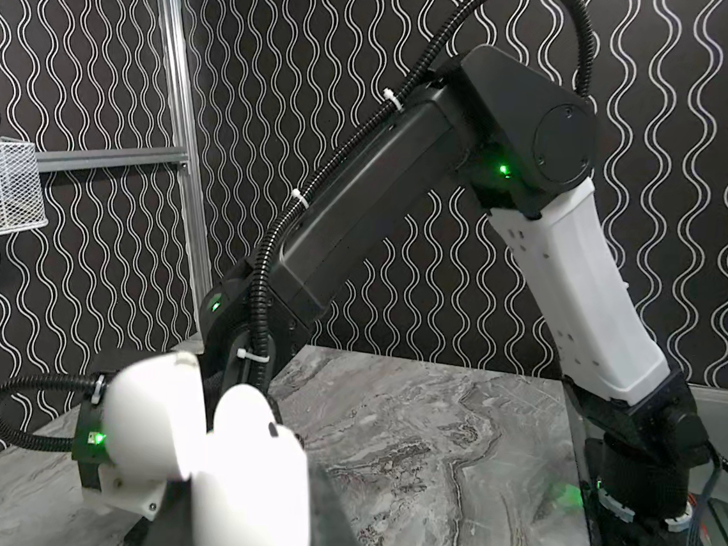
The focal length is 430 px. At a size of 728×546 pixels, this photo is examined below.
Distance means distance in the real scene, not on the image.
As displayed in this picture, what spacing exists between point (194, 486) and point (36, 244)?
753mm

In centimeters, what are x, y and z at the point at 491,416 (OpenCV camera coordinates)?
(16.4, 18.3, 66.7)

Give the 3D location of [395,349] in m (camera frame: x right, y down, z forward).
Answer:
(0.049, 0.137, 0.887)

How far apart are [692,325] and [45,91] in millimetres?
1044

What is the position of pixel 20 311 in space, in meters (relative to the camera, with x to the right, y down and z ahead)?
(-0.554, 0.061, 0.586)

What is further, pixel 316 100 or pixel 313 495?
pixel 316 100

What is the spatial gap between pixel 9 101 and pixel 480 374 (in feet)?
2.858

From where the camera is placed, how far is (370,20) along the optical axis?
74.5 centimetres

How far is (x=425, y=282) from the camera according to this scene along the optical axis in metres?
0.836

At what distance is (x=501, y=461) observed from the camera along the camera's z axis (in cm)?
57.8

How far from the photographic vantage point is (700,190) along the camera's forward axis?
0.690m

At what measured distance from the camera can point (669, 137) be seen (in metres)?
0.682

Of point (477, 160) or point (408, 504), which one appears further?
point (408, 504)

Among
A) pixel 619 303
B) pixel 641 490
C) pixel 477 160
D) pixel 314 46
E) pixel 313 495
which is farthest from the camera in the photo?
pixel 314 46

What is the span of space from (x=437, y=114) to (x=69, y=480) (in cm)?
58.4

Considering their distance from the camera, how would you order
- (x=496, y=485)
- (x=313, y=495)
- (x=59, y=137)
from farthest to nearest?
(x=59, y=137) > (x=496, y=485) > (x=313, y=495)

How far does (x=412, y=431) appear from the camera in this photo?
2.063 feet

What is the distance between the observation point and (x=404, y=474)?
1.798 ft

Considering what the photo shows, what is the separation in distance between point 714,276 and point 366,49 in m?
0.586

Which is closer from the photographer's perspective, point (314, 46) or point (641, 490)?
point (641, 490)

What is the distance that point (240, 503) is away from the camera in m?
0.065

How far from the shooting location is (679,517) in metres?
0.478

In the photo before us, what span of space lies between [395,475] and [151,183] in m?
0.710
